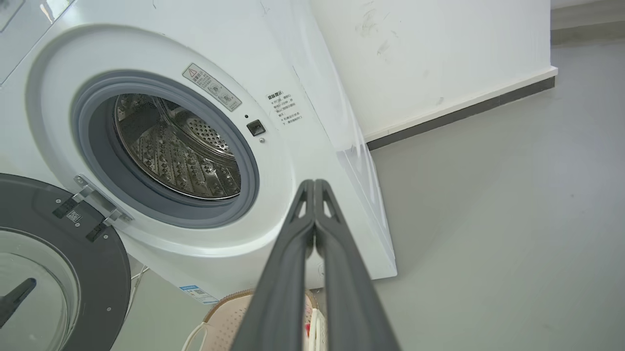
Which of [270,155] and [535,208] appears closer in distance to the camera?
[270,155]

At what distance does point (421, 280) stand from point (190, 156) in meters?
0.791

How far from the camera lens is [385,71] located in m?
0.849

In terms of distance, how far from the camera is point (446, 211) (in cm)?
65.8

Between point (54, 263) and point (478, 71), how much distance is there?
4.066ft

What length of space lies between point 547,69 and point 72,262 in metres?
1.415

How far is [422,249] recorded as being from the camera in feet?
1.998

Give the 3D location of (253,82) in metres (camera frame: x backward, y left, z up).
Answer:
(-0.309, 0.073, 0.116)

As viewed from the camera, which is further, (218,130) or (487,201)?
(487,201)

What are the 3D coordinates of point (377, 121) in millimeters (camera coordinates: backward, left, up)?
(-962, -270, 206)

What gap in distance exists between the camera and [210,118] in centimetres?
36.4

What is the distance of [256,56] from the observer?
29.0cm

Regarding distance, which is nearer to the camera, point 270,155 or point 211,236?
point 270,155

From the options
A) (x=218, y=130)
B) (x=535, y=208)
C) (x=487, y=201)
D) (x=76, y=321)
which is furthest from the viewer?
(x=487, y=201)

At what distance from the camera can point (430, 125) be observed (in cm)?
93.8

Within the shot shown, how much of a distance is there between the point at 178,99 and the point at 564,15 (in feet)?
5.299

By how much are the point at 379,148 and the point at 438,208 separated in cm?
41.9

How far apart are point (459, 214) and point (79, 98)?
842 millimetres

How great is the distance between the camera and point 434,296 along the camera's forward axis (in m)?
0.513

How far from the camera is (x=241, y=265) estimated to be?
58.3 cm

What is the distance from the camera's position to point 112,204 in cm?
51.9

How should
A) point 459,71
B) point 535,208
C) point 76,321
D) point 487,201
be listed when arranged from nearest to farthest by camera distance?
point 76,321
point 535,208
point 487,201
point 459,71

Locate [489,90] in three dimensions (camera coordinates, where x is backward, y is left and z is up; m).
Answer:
(-0.838, -0.640, 0.292)
